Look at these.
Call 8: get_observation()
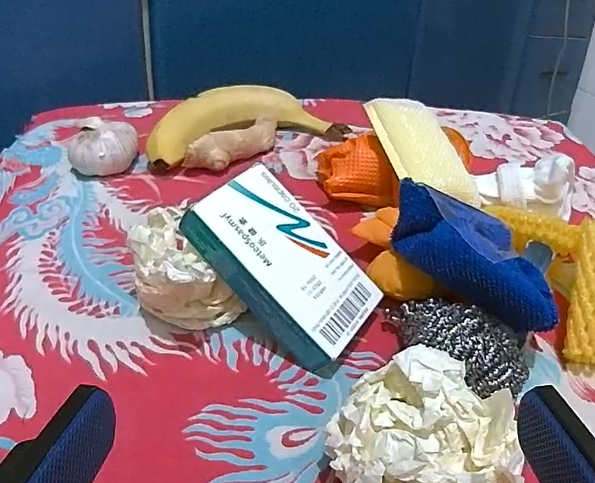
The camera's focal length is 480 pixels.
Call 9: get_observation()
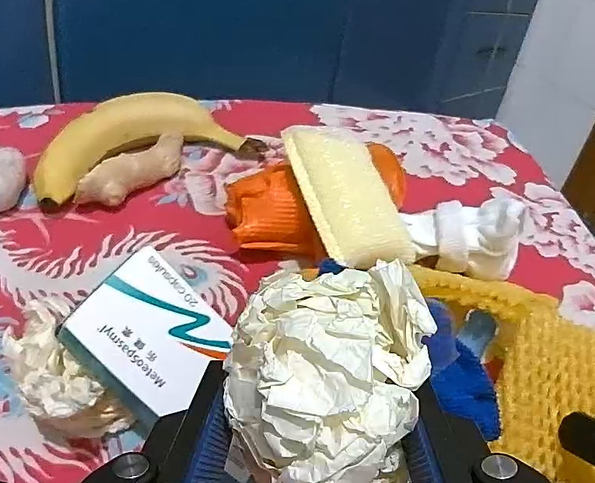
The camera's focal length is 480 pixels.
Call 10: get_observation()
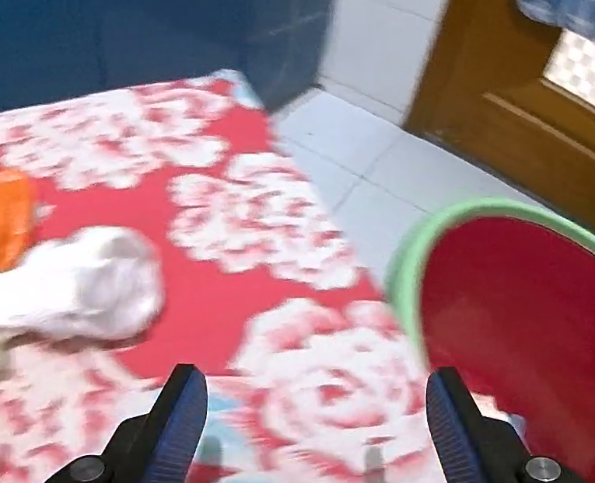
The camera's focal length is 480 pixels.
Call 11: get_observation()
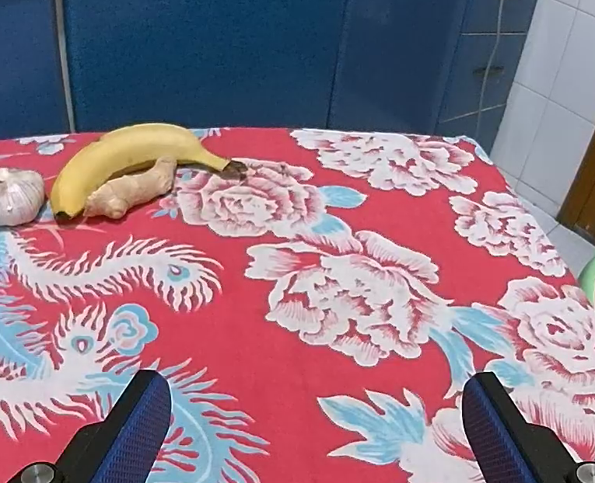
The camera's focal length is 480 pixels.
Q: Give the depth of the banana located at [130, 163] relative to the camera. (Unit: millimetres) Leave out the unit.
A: 384
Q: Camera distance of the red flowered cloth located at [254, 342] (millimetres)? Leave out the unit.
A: 276
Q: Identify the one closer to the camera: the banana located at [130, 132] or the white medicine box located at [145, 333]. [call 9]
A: white medicine box
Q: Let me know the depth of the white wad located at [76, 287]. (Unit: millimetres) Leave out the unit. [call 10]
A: 167
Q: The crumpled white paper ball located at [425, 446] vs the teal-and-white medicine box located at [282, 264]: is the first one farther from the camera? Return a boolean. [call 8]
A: False
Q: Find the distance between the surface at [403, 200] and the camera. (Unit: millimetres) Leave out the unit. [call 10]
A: 1153
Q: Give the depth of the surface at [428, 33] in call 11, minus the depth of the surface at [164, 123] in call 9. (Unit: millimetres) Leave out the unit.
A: 591
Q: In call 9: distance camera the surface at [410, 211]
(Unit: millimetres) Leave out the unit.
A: 324
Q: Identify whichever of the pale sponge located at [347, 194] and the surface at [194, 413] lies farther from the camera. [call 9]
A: pale sponge located at [347, 194]
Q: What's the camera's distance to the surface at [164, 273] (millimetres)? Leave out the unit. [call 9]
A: 181
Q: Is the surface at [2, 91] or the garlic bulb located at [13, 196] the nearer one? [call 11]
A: garlic bulb located at [13, 196]
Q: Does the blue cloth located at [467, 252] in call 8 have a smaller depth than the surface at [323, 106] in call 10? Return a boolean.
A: True
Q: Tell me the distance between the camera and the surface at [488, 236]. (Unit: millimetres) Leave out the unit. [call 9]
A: 251
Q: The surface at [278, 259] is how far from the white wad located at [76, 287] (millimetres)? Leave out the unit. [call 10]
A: 114
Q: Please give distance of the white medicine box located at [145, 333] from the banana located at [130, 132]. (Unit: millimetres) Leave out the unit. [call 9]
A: 200
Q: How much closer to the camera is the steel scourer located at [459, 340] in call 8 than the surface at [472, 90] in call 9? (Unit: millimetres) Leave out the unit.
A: 987
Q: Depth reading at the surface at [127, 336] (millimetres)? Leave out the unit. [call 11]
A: 269
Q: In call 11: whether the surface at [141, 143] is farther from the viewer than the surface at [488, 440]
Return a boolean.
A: True
